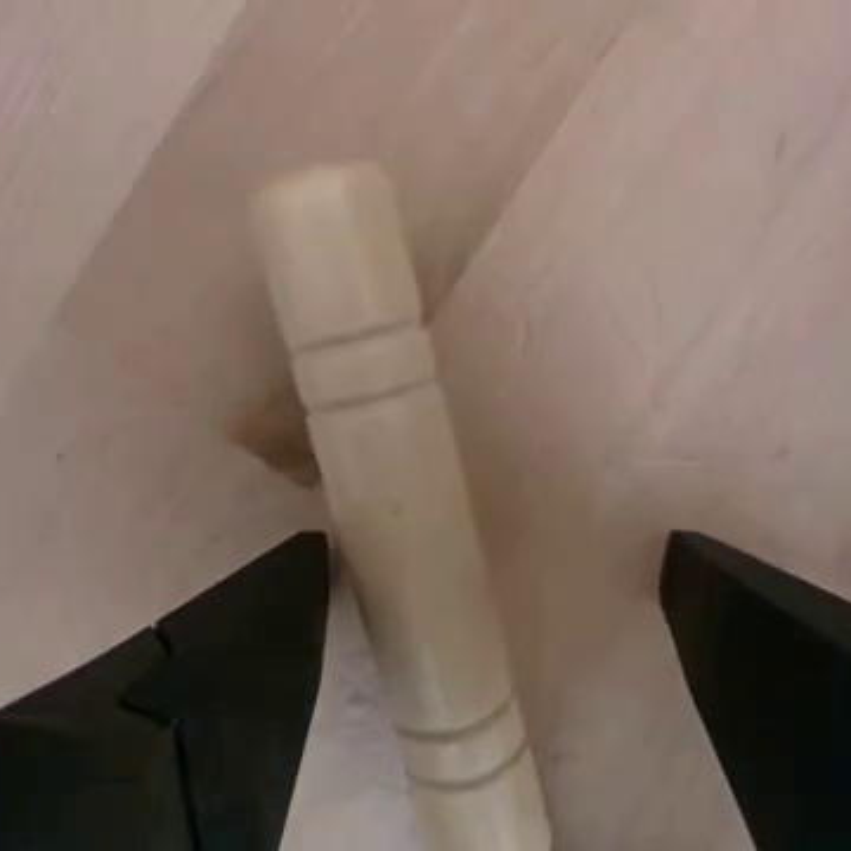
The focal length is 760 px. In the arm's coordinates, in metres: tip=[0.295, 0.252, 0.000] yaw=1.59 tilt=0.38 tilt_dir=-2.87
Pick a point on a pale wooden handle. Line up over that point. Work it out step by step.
Pale wooden handle: pixel (381, 499)
Going straight down, the gripper lands at: (493, 558)
Offset right in the image ≈ -0.014 m
Offset up in the image ≈ 0.009 m
Image right, in the arm's axes = (cos(yaw), sin(yaw)) = (cos(1.59), sin(1.59)) = (-0.019, 1.000)
Image up, in the arm's axes = (-sin(yaw), cos(yaw)) = (-1.000, -0.019)
Move = offset right × image right + offset up × image up = -0.014 × (-0.019, 1.000) + 0.009 × (-1.000, -0.019) = (-0.009, -0.014) m
New position = tip + move = (0.295, 0.252) + (-0.009, -0.014) = (0.286, 0.238) m
Distance to move = √((-0.009)² + (-0.014)²) = 0.017 m
Already lined up (within 0.02 m)? 0.017 < 0.02, so yes
